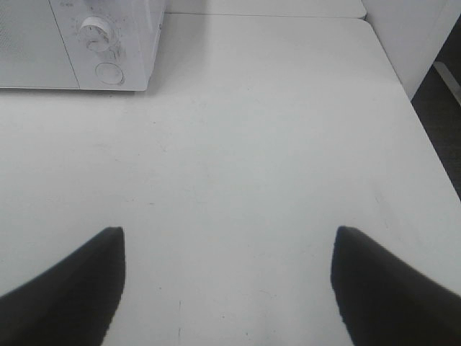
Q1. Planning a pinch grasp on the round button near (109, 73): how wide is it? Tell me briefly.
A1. The round button near (109, 73) is roughly 0.036 meters across.

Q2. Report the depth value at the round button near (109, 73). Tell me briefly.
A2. From the viewpoint of this photo, the round button near (109, 73) is 0.488 meters away.

